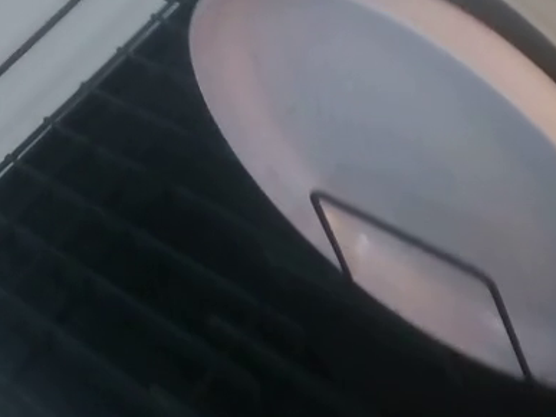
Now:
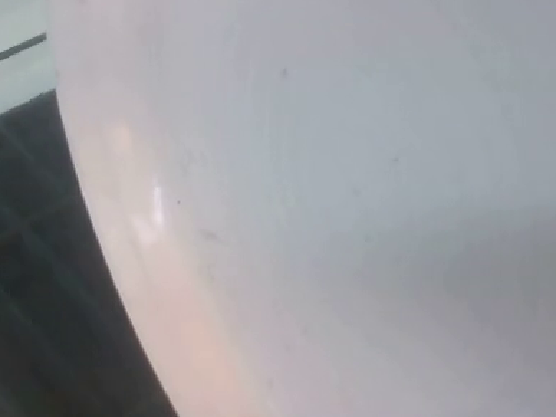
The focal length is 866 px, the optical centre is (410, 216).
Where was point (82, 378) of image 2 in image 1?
[146, 371]
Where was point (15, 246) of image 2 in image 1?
[56, 268]
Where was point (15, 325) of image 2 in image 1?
[72, 342]
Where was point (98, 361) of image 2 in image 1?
[157, 349]
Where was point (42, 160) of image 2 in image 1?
[64, 181]
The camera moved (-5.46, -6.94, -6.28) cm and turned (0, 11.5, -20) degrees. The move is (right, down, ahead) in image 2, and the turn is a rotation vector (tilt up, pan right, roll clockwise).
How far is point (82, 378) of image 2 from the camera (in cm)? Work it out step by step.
Match in image 1: (146, 371)
Lens distortion: small
Without the rotation = (146, 371) rotated by (0, -11.5, 20) degrees = (-98, 245)
Shift in x = -98 - 82 = -180 px
Pixels from centre = -98 - 410 = -508 px
Depth = (focal length * move right - pixels from centre * move ahead) / shift = (866 * (-5.46) - (-508) * (-6.28)) / (-180) = (-4728.36 - 3190.24) / (-180) = -7918.6 / (-180) = 44.0 cm
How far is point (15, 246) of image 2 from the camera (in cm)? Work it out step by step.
Match in image 1: (56, 268)
Lens distortion: small
Without the rotation = (56, 268) rotated by (0, -11.5, 20) degrees = (-161, 103)
Shift in x = -161 - 15 = -176 px
Pixels from centre = -161 - 410 = -571 px
Depth = (focal length * move right - pixels from centre * move ahead) / shift = (866 * (-5.46) - (-571) * (-6.28)) / (-176) = (-4728.36 - 3585.88) / (-176) = -8314.24 / (-176) = 47.2 cm
